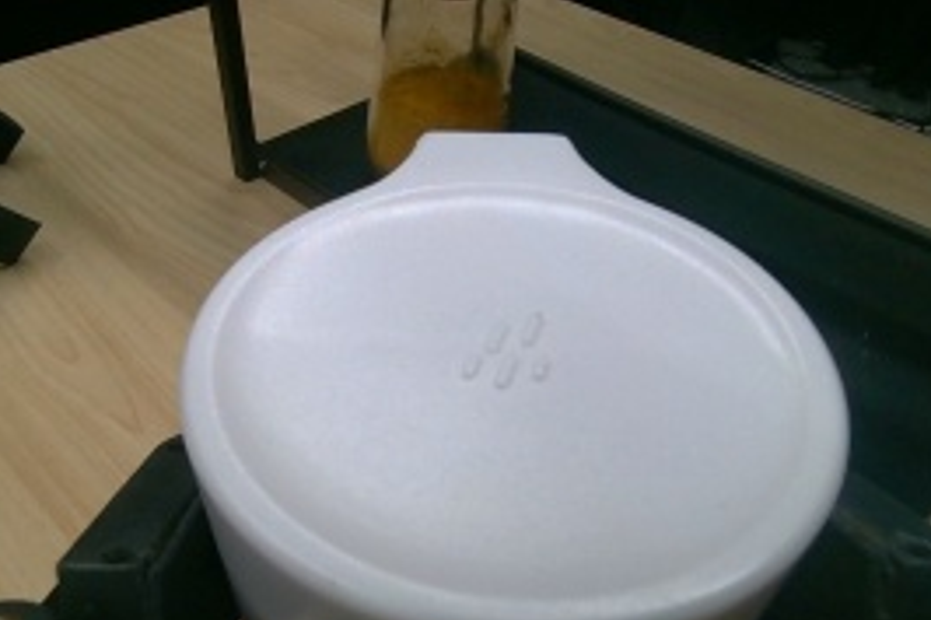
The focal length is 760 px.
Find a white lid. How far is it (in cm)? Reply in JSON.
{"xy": [512, 404], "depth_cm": 6.9}
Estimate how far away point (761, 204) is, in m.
0.376
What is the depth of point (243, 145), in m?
0.379
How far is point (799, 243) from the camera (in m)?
0.356
